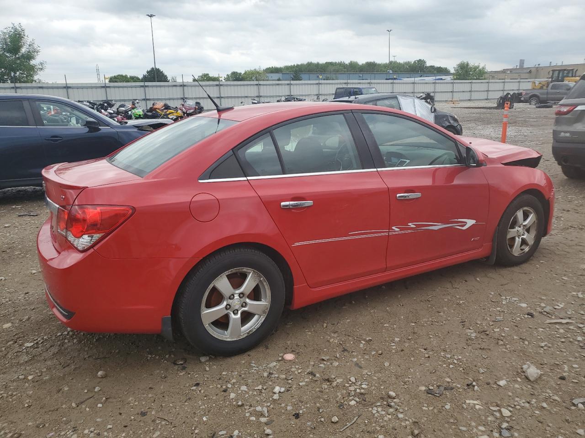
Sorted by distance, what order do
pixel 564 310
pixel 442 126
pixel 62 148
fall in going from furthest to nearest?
pixel 442 126 → pixel 62 148 → pixel 564 310

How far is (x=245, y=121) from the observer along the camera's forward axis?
316 cm

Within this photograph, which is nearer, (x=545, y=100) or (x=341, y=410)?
(x=341, y=410)

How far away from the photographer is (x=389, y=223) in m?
3.48

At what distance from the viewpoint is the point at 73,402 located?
2650 millimetres

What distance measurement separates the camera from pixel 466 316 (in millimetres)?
3557

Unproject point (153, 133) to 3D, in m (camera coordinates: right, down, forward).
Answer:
(-1.11, -0.68, 3.76)

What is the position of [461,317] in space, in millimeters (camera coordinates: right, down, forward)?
(1272, 743, 3537)

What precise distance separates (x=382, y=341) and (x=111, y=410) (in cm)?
175

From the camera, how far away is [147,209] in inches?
104

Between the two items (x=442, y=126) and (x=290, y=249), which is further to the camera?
(x=442, y=126)

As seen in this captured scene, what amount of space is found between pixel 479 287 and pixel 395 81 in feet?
145

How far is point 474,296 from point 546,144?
10.9m

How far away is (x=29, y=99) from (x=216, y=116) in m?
5.36

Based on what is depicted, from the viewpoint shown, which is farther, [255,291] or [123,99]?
[123,99]

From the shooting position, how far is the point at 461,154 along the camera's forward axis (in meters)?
3.92

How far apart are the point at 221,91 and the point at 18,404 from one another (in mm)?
36287

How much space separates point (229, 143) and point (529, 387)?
2.29m

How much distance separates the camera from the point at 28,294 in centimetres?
408

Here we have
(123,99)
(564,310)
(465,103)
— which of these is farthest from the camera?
(465,103)

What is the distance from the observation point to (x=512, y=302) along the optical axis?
3.76 meters

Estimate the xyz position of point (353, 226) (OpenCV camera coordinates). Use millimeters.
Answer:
(433, 53, 3318)

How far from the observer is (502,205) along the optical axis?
4.13 metres
